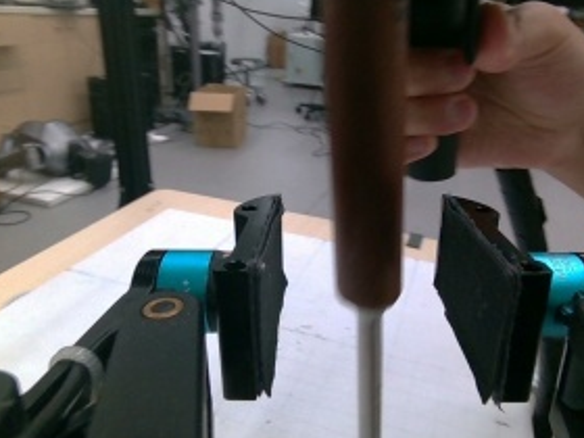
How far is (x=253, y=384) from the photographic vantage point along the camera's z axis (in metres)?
0.08

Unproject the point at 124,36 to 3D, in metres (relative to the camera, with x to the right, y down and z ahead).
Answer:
(-0.481, -0.525, 1.316)

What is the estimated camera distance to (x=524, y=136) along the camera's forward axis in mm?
212

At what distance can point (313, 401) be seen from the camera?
0.38m

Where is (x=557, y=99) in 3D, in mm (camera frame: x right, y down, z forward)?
(120, -54, 196)

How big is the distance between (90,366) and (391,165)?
0.236 feet

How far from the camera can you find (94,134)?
3.23 m

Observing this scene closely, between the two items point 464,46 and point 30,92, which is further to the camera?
point 30,92

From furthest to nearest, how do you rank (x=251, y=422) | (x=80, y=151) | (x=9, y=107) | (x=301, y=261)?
(x=9, y=107)
(x=80, y=151)
(x=301, y=261)
(x=251, y=422)

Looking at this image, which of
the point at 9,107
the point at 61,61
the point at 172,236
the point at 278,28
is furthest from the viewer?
the point at 278,28

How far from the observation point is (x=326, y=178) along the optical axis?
271.7cm

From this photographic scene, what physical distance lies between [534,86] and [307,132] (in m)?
3.50

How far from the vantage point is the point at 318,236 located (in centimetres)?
66.2

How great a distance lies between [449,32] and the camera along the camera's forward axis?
16.6 cm

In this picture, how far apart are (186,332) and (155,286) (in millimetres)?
21

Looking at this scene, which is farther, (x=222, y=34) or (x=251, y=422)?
(x=222, y=34)

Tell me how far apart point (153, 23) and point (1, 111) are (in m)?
1.36

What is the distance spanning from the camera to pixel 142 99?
1.44 m

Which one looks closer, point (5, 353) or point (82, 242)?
point (5, 353)

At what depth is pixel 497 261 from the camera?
0.08 meters

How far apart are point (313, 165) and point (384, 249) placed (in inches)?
112.10

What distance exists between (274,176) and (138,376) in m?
2.67

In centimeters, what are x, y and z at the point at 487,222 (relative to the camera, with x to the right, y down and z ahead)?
(3.9, 0.1, 8.9)
